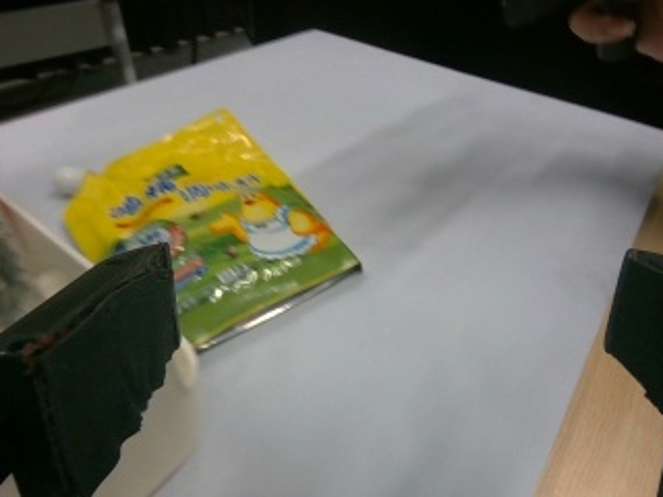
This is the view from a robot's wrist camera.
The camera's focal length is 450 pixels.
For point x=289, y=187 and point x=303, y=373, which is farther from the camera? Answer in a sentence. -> I think point x=289, y=187.
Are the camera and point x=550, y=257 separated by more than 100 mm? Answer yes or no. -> Yes
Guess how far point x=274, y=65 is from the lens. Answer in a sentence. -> That's 556 mm.
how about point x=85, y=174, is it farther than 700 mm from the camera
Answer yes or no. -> No
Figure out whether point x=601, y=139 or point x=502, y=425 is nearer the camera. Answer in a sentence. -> Point x=502, y=425 is closer to the camera.
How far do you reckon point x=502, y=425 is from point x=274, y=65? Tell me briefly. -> Approximately 489 mm.
